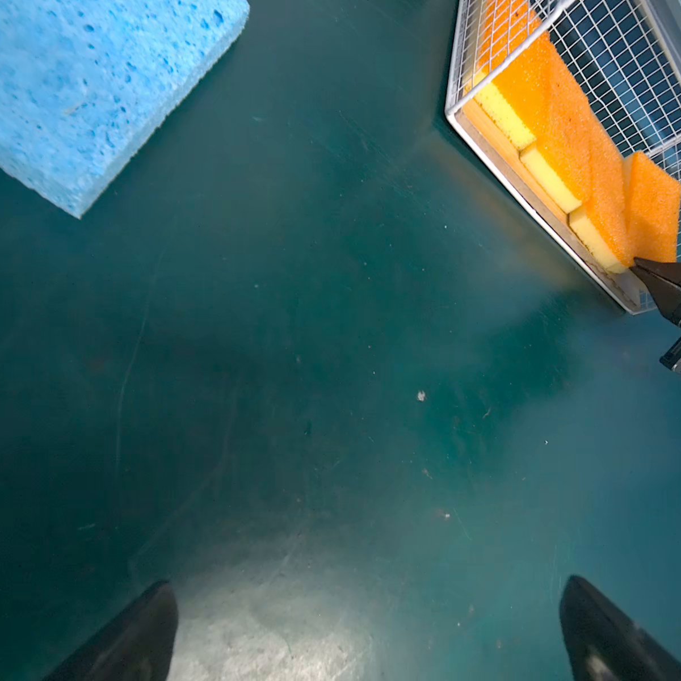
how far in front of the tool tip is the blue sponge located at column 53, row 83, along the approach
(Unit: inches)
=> The blue sponge located at column 53, row 83 is 3.2 inches ahead.
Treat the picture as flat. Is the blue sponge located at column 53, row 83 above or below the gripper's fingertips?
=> The blue sponge located at column 53, row 83 appears above the gripper's fingertips in the picture.
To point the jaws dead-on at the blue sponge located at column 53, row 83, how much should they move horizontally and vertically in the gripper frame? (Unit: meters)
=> Go 0.100 meters to the left and 0.106 meters up.
